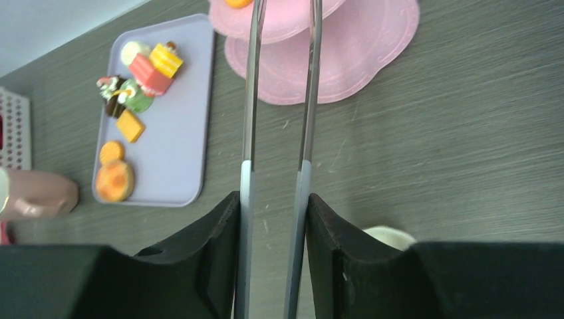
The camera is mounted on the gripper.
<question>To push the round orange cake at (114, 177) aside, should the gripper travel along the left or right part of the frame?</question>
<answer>Left.</answer>
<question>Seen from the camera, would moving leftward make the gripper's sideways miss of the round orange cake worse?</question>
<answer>No.</answer>
